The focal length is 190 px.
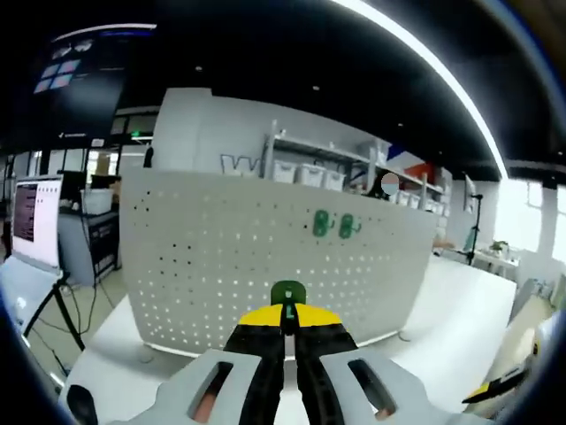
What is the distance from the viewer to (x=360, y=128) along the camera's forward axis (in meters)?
3.08

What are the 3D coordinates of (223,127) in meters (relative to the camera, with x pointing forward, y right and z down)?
(2.408, -0.902, -1.303)

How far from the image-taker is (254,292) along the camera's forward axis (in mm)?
298

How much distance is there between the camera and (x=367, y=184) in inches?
103.94

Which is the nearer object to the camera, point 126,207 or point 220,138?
point 126,207

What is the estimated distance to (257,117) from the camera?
254.4 cm

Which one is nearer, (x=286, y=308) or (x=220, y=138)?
(x=286, y=308)

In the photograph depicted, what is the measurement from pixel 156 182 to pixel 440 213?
4611 millimetres

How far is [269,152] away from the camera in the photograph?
2.10 m

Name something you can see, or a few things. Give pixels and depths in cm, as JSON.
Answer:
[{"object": "green hook assembly", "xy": [287, 294], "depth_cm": 11.9}]

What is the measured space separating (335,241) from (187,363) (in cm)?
39.5

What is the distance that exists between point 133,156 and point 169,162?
1.25 meters

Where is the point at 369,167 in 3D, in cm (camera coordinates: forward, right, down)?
(257.1, 126.4, -73.9)

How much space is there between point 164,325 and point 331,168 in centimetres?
311.2

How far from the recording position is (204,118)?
2.29 metres

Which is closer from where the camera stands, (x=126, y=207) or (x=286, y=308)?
(x=286, y=308)

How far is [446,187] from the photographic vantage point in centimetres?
311.0

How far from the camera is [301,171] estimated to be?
2.21 m
